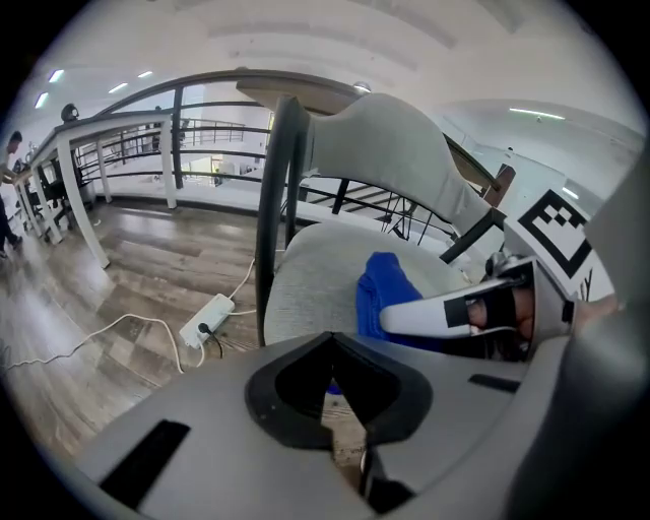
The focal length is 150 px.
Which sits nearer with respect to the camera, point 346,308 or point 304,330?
point 304,330

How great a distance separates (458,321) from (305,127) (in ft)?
0.894

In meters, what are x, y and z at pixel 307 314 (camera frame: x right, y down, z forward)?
(-0.022, 0.056, 0.149)

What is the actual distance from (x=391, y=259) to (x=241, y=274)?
27.72 inches

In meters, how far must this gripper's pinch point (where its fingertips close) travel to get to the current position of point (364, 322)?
0.046

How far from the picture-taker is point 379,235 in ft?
1.193

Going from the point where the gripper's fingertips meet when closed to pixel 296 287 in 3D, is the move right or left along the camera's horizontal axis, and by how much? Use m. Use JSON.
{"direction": "left", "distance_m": 0.044}

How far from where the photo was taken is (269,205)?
14.7cm

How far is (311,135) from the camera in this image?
0.683 feet

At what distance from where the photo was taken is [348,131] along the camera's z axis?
0.282 m

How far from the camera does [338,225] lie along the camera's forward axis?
0.342 meters

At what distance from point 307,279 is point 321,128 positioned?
0.848ft

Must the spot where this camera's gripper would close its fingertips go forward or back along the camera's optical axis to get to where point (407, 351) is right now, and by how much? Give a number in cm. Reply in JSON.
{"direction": "back", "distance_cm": 4.2}

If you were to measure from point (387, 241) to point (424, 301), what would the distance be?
0.863 ft

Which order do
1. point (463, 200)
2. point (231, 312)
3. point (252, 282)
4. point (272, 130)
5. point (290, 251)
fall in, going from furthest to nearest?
1. point (252, 282)
2. point (231, 312)
3. point (463, 200)
4. point (290, 251)
5. point (272, 130)

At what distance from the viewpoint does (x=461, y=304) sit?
7.8 centimetres

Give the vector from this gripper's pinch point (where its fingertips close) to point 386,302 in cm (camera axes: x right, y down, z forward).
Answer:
(4.5, -1.4, 2.4)

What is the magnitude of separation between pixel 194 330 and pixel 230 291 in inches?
8.51

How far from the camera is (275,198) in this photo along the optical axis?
15.0 centimetres

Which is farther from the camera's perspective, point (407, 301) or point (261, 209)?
point (261, 209)

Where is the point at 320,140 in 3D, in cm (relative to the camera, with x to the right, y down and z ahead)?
(-1.5, -21.5, 23.6)

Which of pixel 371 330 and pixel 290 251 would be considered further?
pixel 290 251

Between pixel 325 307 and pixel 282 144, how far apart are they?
0.168 m

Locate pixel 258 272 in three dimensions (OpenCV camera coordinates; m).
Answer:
(-0.088, 0.017, 0.183)

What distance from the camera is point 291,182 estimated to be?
238 mm

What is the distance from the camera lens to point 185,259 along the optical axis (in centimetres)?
61.6

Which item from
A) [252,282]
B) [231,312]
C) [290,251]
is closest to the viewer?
[290,251]
